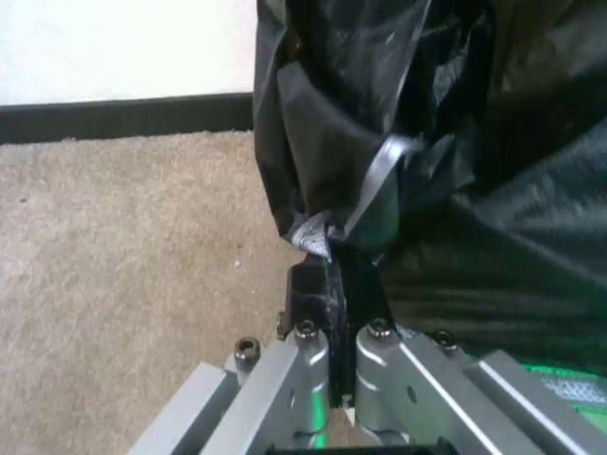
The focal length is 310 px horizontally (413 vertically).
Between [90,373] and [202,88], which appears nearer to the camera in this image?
[90,373]

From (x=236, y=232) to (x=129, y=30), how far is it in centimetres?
26.9

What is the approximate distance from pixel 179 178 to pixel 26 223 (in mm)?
201

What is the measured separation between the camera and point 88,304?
0.356 m

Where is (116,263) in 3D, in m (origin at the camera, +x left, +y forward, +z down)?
(0.237, 0.386, 0.031)

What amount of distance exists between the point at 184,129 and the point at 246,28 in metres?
0.170

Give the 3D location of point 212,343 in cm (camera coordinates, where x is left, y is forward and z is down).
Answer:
(10.2, 34.2, 9.5)

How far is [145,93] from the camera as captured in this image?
49.4 cm

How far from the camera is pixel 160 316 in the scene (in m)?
0.353

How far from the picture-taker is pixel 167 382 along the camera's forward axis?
1.041 feet

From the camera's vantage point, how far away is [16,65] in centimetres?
44.8

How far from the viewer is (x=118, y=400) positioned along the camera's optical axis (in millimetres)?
307

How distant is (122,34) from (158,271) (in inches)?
10.59

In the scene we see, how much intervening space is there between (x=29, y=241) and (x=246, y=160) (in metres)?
0.301

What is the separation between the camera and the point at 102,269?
1.245ft

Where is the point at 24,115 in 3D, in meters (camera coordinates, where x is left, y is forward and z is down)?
(0.441, 0.479, -0.136)

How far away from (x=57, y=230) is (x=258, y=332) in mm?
298

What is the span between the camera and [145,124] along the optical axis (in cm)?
51.3

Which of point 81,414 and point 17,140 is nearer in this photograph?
point 81,414

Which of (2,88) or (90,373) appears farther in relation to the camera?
(2,88)

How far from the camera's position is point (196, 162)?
1.598 feet
